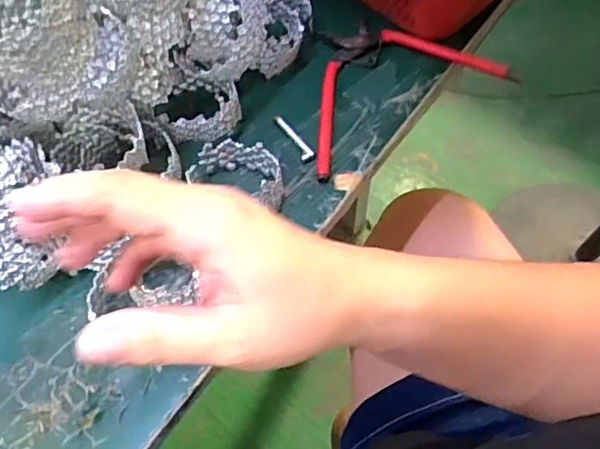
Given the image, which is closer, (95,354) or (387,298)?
(95,354)

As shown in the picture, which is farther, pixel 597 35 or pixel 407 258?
pixel 597 35

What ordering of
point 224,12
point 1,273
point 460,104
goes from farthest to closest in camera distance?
point 460,104, point 224,12, point 1,273

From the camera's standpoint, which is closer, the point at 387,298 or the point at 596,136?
the point at 387,298

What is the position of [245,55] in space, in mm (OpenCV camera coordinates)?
(-35, -108, 357)

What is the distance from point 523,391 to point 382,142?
7.37 inches

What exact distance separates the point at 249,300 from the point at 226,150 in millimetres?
188

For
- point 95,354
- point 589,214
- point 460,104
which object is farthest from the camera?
point 460,104

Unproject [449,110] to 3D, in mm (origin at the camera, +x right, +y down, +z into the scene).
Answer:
(320, -245, 1200)

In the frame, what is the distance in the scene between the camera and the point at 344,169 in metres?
0.378

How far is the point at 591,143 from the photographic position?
4.171 feet

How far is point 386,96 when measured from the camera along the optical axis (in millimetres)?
403

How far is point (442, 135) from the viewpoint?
1.193 metres

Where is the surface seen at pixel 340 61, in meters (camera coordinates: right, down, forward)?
(0.030, -0.120, 0.414)

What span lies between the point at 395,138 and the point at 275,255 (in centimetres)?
21.4

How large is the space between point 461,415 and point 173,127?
27.0 centimetres

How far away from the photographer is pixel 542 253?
3.617 feet

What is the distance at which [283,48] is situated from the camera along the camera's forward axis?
39.9cm

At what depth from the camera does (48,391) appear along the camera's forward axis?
31.3 centimetres

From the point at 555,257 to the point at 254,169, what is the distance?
88.2 cm

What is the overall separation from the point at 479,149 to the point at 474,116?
2.80 inches

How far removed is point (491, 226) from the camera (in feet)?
1.717

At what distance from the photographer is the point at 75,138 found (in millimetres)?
358
